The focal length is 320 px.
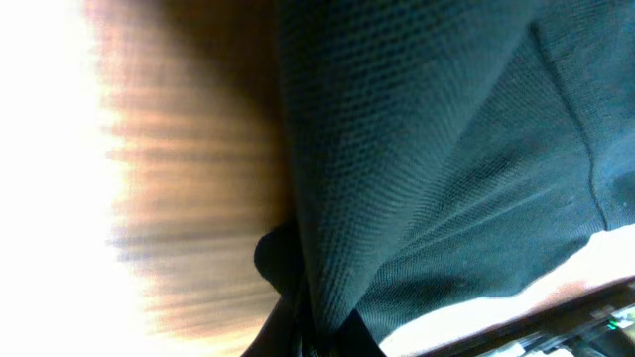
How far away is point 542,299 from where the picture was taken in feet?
1.04

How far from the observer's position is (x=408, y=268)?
0.15m

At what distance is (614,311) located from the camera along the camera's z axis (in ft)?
1.22

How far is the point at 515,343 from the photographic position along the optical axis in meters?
0.32

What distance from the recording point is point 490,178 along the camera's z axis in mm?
136

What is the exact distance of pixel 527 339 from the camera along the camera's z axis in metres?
0.32

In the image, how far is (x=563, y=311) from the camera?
14.13 inches

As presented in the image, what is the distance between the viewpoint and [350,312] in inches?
2.82

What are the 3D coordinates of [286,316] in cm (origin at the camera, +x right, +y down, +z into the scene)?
(-0.7, 2.9, 6.8)

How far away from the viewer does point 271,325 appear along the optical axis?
2.57 inches
